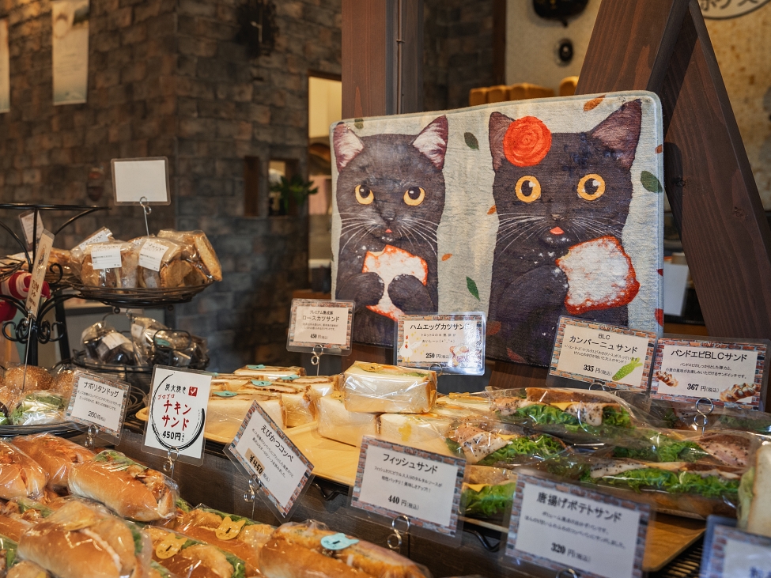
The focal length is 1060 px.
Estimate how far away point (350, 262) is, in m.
1.415
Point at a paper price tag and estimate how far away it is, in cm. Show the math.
Pixel: (579, 532)
Edge pixels: (514, 506), (643, 557)
Apparent size = sqrt((643 - 514)^2 + (557 - 506)^2) = 139 px
True size: about 10.3 cm
Distance from the camera = focal length * true size / apparent size = 1060 * 10.3 / 139 = 78.5 cm
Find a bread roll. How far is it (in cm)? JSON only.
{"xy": [357, 554], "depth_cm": 86.3}
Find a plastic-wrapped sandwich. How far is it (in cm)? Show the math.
Pixel: (387, 388)
Edge pixels: (340, 386), (435, 391)
Apparent size = sqrt((435 - 340)^2 + (391 - 386)^2) = 95 px
True size: about 10.2 cm
Distance from the camera = focal length * true size / apparent size = 1060 * 10.2 / 95 = 113.8 cm
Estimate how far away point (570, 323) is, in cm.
117.6
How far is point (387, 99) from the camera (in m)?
1.423
